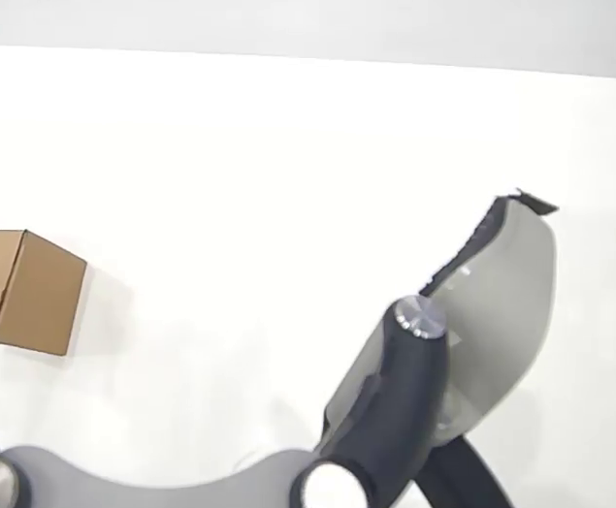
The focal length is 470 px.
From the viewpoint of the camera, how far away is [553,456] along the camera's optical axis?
26.9 cm

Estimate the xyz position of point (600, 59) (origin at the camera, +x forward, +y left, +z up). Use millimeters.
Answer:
(969, -564, 374)

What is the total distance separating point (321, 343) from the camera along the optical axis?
12.40 inches

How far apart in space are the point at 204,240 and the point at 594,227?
9.74 inches

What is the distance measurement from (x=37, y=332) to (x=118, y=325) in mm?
64

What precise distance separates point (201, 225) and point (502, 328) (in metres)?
0.301

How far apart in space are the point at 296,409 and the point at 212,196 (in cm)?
17.0

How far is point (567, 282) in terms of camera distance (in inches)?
11.43

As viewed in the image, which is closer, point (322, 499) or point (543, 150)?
point (322, 499)

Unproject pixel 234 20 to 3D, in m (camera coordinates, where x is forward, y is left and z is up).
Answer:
(1.288, 0.209, 0.697)

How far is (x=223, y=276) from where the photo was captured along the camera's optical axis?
0.347 metres

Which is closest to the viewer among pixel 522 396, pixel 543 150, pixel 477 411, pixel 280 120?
pixel 477 411

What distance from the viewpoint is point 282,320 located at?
326 millimetres

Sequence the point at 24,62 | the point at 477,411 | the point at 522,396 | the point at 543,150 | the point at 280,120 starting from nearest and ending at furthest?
the point at 477,411 < the point at 522,396 < the point at 543,150 < the point at 280,120 < the point at 24,62

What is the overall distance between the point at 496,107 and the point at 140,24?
1.445 meters

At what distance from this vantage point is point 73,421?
0.344m

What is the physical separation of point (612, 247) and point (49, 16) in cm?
200.3

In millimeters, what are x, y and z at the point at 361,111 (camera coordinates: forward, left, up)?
(359, -40, 109)

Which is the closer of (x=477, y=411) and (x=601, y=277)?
(x=477, y=411)

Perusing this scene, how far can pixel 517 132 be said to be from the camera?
322 millimetres

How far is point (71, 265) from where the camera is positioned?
1.182ft

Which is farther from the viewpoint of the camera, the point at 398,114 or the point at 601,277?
the point at 398,114

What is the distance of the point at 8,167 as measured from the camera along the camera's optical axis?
0.455m
